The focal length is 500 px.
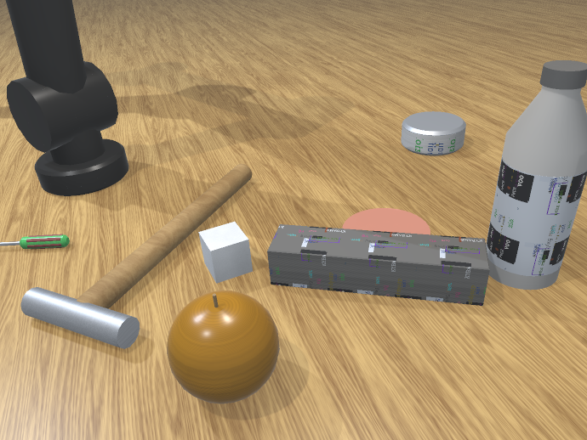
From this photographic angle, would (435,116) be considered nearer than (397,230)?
No

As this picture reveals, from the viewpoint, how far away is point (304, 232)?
46.4 centimetres

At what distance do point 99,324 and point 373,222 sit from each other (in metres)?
0.294

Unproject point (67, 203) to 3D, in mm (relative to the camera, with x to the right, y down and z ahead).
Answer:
(-289, -21, 630)

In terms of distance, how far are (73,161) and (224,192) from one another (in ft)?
0.716

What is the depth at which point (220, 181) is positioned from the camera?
0.599 m

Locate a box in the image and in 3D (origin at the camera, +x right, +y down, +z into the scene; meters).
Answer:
(380, 263), at (0.074, 0.037, 0.422)

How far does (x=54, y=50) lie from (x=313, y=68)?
0.641 meters

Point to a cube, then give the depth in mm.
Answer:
(225,251), 458 mm

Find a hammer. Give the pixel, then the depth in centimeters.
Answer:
(128, 273), 45.6 centimeters

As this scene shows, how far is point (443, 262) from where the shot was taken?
41.2cm

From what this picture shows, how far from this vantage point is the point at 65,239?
0.534 meters

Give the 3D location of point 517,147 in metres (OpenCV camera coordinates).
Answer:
(0.172, -0.056, 0.388)

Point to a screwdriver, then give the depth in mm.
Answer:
(31, 242), 533 mm

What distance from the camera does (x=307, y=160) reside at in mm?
694

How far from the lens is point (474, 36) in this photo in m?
1.263

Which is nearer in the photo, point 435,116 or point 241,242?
point 241,242

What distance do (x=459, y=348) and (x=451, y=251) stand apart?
0.083 metres

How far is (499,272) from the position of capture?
44.3 cm

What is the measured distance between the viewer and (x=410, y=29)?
1.383m

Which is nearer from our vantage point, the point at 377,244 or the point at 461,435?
the point at 461,435
